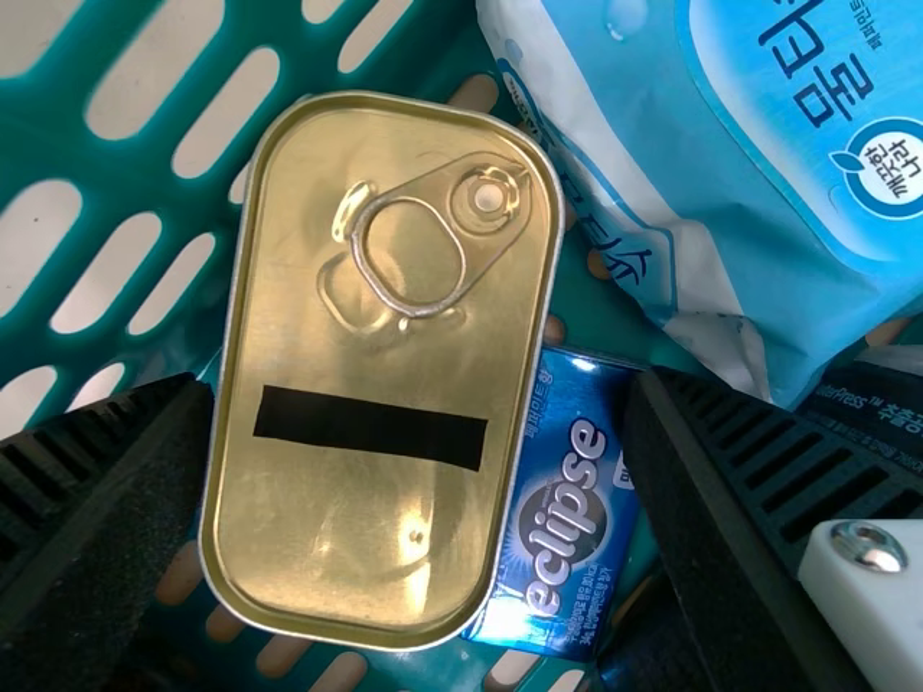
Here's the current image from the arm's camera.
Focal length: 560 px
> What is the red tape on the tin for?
The strip on the tin is black, not red, and its purpose isn't shown.
> how long the gold tin at x=380, y=381 is (centimetres)?
10.0
> 4 cm of clearance, enough for the gold tin at x=380, y=381? (Y/N)
N
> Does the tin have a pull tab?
Yes, there is a ring pull tab on its lid.
> The small blue box at x=558, y=521 and the light blue packet at x=734, y=189: which one is nearer to the camera?
light blue packet
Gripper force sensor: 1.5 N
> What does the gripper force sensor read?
The gripper force sensor reads 1.5 N.
> The small blue box at x=558, y=521 and the light blue packet at x=734, y=189: distance (centimetres)?
8.3
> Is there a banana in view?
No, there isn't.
